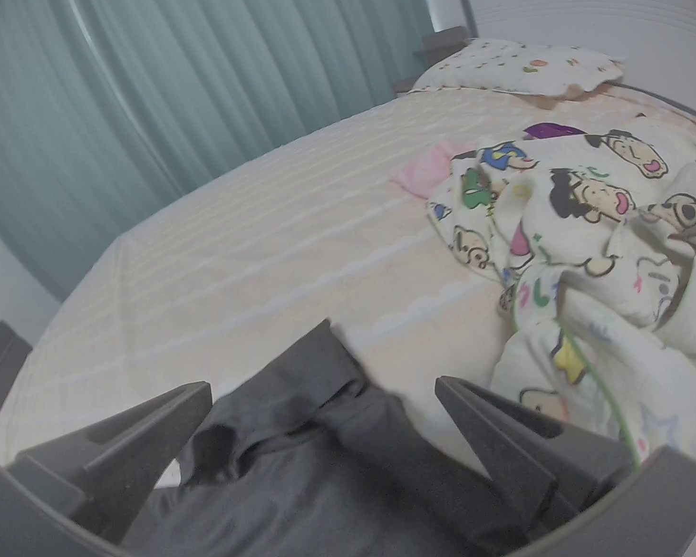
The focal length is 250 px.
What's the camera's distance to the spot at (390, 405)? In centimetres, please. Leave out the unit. 13.1
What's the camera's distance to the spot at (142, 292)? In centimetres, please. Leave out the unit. 34.8
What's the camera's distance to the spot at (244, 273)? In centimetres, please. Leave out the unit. 29.1
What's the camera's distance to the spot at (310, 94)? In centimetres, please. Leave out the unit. 104.7
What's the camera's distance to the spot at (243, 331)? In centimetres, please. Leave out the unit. 22.0
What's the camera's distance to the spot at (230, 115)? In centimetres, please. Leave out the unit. 99.1
